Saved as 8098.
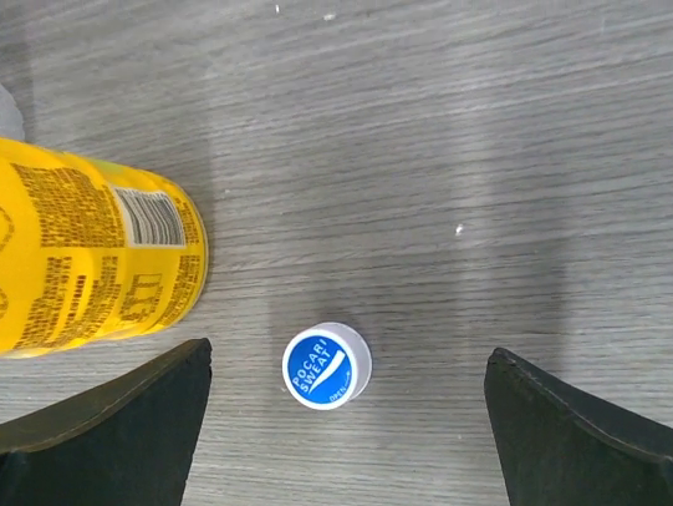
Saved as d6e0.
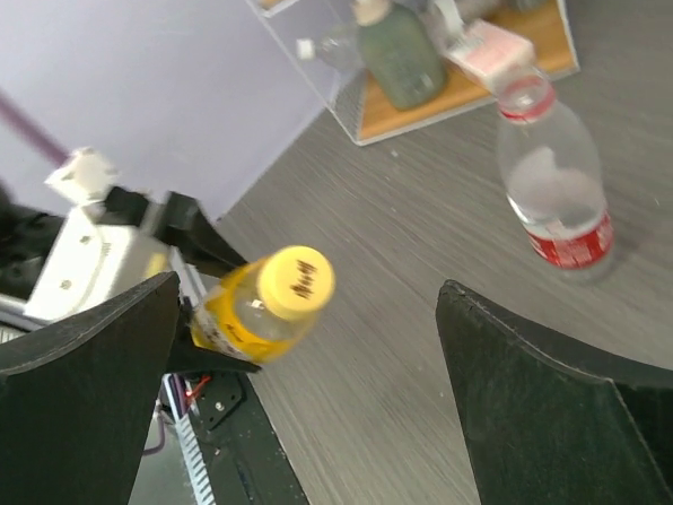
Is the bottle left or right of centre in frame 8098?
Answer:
Left
